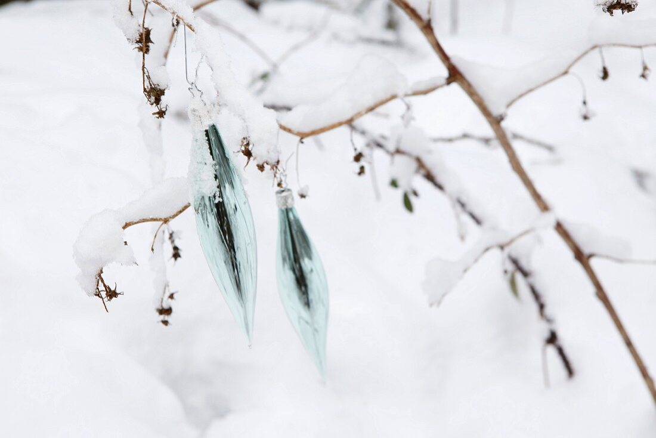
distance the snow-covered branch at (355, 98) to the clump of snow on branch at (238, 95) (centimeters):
14
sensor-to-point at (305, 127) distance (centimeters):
49
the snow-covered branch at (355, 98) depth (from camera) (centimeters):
51
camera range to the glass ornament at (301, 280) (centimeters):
47
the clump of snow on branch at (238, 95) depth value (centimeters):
39
